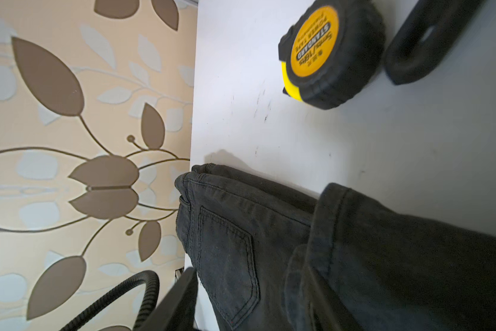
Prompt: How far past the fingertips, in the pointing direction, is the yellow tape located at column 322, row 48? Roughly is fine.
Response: 7 centimeters from the fingertips.

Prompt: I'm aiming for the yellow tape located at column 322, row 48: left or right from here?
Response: I'd say right.

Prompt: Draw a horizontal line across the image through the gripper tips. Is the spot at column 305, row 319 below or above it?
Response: In the image, the spot at column 305, row 319 is below the gripper tips.

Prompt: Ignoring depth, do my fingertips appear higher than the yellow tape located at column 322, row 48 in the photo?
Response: No.

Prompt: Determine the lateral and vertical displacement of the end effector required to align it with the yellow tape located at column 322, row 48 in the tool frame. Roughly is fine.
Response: Go 5 centimeters right and 9 centimeters up.

